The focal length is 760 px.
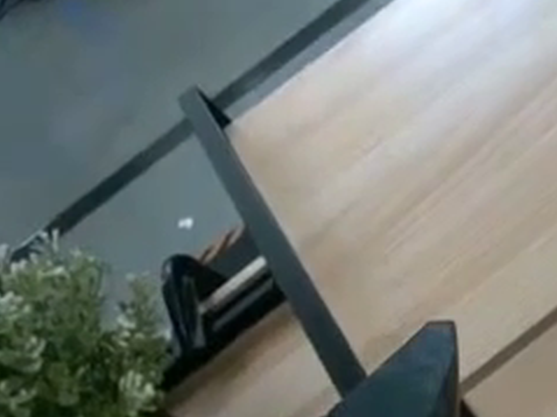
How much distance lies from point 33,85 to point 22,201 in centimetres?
47.1

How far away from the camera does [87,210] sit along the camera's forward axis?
215.3 cm

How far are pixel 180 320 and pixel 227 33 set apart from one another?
5.997ft

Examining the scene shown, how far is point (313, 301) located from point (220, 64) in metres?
1.97

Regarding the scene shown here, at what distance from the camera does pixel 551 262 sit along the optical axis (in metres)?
0.27

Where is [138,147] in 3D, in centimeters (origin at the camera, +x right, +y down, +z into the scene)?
(-35.9, -16.1, 218.4)

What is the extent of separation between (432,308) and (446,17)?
15.7 cm

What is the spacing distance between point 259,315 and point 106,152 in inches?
70.39

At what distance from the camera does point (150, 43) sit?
7.957 feet

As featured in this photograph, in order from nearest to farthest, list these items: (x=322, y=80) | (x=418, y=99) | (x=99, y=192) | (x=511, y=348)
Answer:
1. (x=511, y=348)
2. (x=418, y=99)
3. (x=322, y=80)
4. (x=99, y=192)

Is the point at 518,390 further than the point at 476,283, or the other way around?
the point at 518,390

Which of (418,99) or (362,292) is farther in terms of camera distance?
(418,99)

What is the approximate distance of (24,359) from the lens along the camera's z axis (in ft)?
1.17

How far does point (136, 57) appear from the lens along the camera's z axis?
2423 mm

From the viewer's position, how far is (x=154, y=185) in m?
2.06

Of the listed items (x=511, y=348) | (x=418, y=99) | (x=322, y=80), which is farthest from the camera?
(x=322, y=80)

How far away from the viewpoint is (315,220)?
0.34 m

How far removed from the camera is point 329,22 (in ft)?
6.73

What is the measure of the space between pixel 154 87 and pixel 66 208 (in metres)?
0.41

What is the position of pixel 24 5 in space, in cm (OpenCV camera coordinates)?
(-84.5, -69.7, 290.3)

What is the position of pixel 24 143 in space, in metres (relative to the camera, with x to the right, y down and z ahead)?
(-0.723, -0.189, 2.472)

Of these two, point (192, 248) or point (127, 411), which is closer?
point (127, 411)

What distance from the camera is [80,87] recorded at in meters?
2.48
